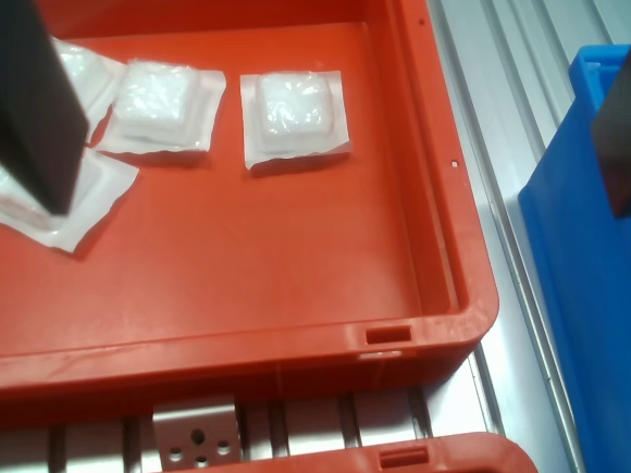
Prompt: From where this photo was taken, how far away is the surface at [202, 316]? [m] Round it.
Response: 0.40 metres from the camera.

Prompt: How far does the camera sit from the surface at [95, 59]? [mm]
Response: It's 459 millimetres away.

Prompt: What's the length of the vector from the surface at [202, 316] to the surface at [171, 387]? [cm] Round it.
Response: Around 8 centimetres, point to point.

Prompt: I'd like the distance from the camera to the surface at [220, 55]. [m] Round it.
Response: Roughly 0.49 metres.

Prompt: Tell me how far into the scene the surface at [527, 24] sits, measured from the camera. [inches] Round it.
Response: Maybe 20 inches.

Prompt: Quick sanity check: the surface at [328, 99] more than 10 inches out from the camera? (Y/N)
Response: Y

